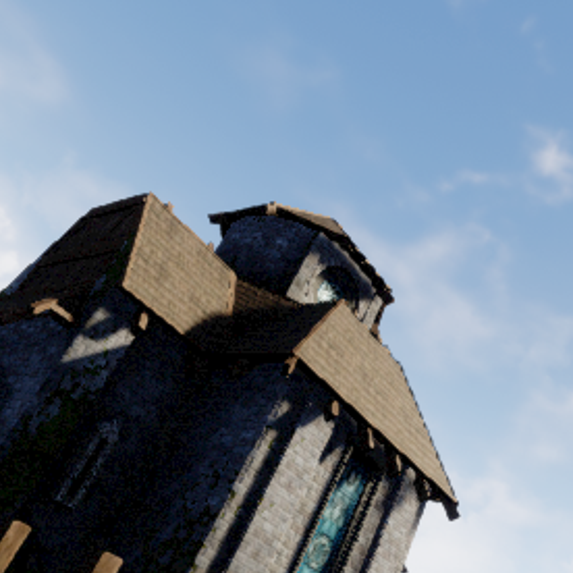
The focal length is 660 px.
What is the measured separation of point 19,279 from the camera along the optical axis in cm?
1968

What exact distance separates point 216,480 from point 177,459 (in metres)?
1.68

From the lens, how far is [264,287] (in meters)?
19.0

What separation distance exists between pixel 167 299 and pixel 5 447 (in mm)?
4474

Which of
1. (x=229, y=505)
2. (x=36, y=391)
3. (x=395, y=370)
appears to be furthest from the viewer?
(x=395, y=370)

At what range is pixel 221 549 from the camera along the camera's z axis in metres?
12.7

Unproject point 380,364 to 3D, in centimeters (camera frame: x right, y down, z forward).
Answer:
(261, 221, 1767)

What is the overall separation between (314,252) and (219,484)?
28.5 ft

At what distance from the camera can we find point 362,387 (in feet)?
51.7

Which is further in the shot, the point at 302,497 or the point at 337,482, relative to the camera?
the point at 337,482

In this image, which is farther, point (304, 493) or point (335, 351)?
point (335, 351)

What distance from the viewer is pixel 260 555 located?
12999 mm

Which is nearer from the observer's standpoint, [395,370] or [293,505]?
[293,505]

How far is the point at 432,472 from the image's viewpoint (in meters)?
16.7

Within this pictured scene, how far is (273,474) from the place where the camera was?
44.0 feet

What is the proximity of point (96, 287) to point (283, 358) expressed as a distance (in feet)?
14.8

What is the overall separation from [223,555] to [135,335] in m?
4.95

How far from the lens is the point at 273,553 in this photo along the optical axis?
13193 mm

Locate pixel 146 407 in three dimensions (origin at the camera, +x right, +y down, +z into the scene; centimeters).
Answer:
(-297, 283, 1539)

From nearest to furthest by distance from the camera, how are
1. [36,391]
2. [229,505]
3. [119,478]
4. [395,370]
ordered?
[229,505], [36,391], [119,478], [395,370]

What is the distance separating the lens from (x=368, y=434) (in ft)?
48.8

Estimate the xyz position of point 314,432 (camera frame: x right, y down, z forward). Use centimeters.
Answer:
(66, 325, 1422)

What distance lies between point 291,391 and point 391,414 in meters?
3.51
